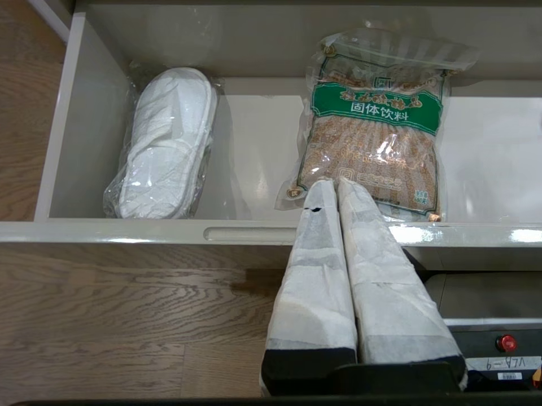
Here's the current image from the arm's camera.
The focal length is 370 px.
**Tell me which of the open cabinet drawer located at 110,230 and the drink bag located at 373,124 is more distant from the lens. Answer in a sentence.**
When the open cabinet drawer located at 110,230 and the drink bag located at 373,124 are compared by camera distance, the farther is the drink bag.

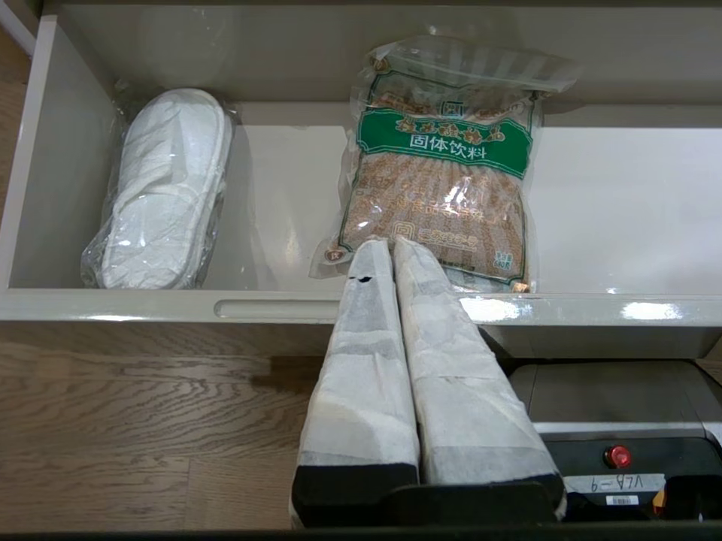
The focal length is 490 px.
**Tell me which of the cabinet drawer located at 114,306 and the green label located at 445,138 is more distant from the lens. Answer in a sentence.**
When the cabinet drawer located at 114,306 and the green label located at 445,138 are compared by camera distance, the farther is the green label.

